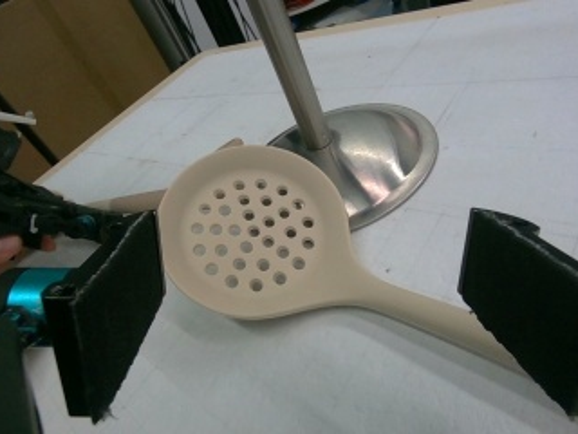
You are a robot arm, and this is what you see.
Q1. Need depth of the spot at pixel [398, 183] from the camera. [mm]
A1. Its depth is about 227 mm.

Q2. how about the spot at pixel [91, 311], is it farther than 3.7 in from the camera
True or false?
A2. False

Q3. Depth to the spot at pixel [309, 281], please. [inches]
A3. Approximately 7.8 in.

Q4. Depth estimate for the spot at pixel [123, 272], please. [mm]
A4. Estimated at 79 mm.

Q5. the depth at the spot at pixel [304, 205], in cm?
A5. I'd estimate 22.4 cm.

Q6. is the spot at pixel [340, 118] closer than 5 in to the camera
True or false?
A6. False

